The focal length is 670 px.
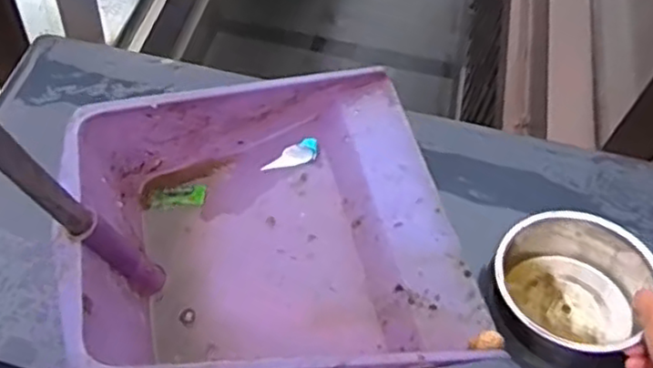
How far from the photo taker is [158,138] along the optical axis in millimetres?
553

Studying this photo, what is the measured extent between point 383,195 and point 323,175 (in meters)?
0.057

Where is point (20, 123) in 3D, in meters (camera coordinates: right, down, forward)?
(-0.336, -0.066, 0.701)

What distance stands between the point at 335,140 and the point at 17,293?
0.985 feet

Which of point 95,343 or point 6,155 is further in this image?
point 95,343

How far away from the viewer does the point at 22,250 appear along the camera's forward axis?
1.902ft

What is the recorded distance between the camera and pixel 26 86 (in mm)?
704

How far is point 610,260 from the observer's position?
604 mm

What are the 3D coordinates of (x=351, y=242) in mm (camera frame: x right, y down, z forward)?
(17, 44, 526)

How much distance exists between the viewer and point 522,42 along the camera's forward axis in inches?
86.28

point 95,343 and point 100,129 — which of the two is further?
point 100,129

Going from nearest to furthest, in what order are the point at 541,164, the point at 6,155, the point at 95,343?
the point at 6,155 → the point at 95,343 → the point at 541,164

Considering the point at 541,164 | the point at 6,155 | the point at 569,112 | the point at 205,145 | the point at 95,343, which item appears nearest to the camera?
the point at 6,155

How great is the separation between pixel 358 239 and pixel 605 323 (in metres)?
0.256

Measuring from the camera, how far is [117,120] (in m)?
0.521

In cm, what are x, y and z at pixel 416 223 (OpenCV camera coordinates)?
(6.5, 2.8, 51.8)

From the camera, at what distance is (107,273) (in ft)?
1.528

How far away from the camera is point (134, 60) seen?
0.729m

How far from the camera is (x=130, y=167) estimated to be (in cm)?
56.1

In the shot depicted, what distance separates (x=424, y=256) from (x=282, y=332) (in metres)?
0.117

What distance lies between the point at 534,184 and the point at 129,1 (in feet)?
4.886

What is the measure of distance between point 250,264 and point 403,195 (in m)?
0.130

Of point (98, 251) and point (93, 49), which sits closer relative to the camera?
point (98, 251)
